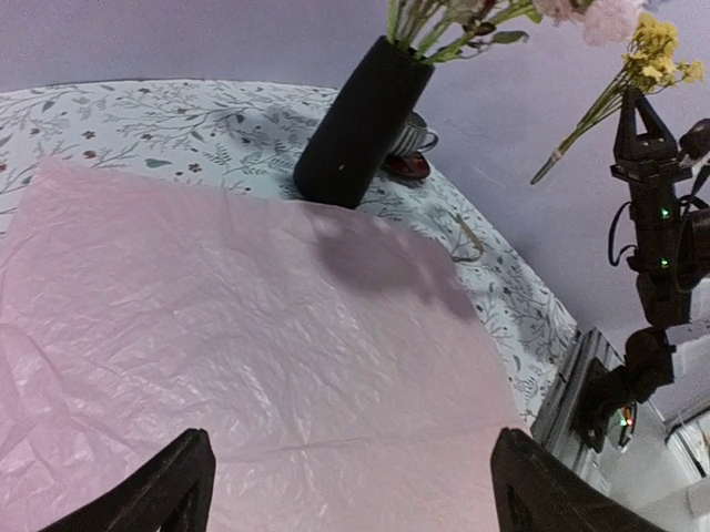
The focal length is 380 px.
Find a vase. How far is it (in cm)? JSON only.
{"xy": [348, 146], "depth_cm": 41.2}
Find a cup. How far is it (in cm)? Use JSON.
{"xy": [415, 137], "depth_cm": 61.0}
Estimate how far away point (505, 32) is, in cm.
31.3
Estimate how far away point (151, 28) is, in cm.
41.5
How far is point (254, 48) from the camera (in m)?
0.567
